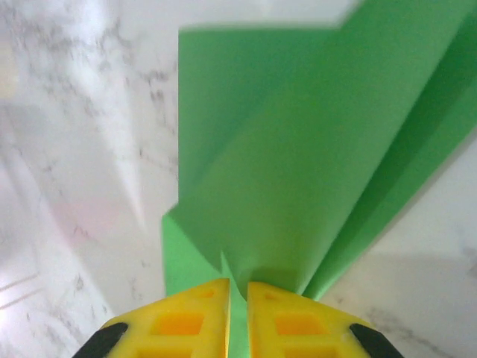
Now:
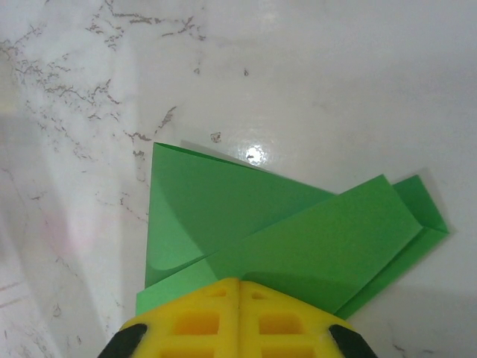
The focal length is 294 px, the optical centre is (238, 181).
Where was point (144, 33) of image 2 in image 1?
out of view
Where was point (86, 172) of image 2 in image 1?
[100, 129]
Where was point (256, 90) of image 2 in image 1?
out of view
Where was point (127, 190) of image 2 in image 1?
[146, 138]
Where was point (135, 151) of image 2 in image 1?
[152, 93]
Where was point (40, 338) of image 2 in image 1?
[65, 315]
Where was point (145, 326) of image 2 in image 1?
on the gripper
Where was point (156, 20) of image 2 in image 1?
out of view
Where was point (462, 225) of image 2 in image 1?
out of view
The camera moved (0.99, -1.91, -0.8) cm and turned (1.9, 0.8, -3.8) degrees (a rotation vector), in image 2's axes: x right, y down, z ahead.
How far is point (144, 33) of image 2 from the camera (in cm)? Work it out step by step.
Same point in image 1: out of view, so can't triangulate
Depth ≈ 10.5 cm
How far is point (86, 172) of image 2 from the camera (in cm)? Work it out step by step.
Same point in image 1: (100, 129)
Lens distortion: small
Corrected for the turn = (100, 129) rotated by (-1.9, -0.8, 3.8) degrees = (99, 130)
Disparity in y = 130 - 172 = -42 px
Pixels from centre = 130 - 181 = -51 px
Depth = (focal length · move down - pixels from centre · move ahead) / disparity = (294 · (-1.91) - (-51) · (-0.8)) / (-42) = (-561.54 - 40.8) / (-42) = -602.34 / (-42) = 14.3 cm
